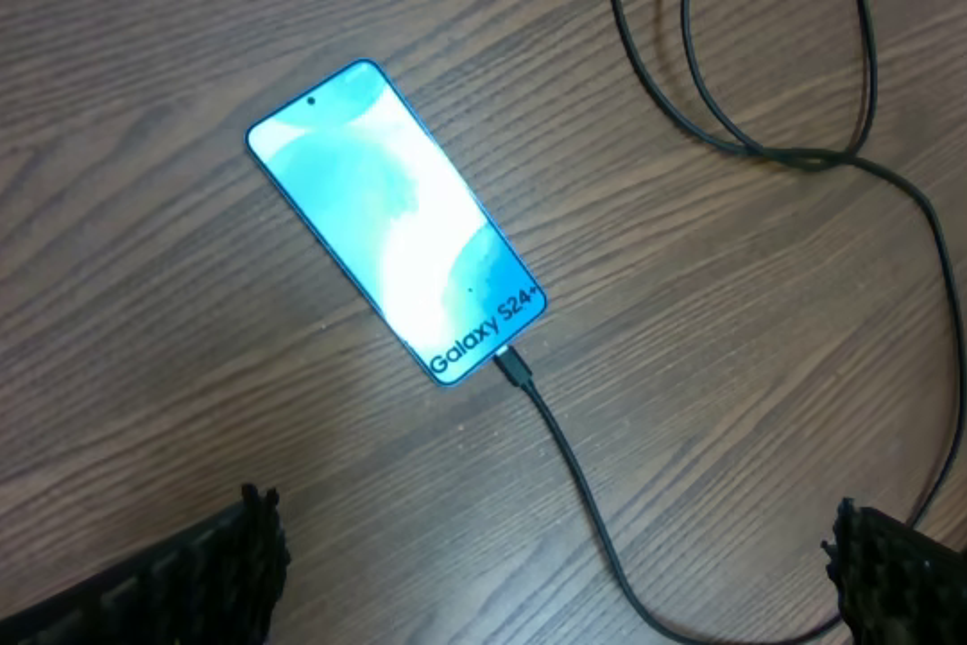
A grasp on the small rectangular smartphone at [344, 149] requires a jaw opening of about 7.5 centimetres.
